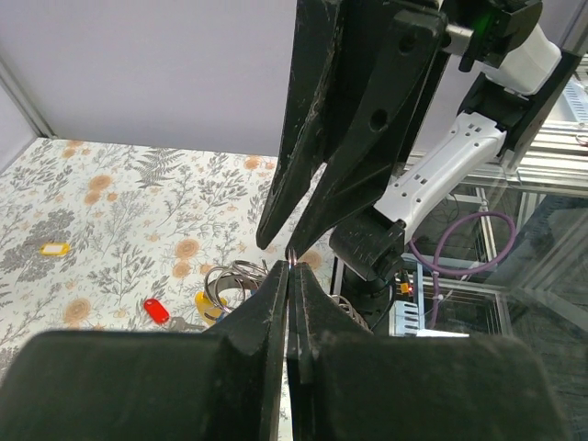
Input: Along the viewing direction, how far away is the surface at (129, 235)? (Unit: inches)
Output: 24.2
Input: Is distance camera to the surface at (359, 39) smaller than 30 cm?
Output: yep
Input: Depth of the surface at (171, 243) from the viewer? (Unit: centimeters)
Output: 60.0
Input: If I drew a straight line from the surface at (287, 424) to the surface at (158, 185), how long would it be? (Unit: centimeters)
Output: 66.4
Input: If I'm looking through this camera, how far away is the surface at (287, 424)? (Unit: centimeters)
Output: 9.6
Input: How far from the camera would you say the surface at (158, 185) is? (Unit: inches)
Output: 27.2
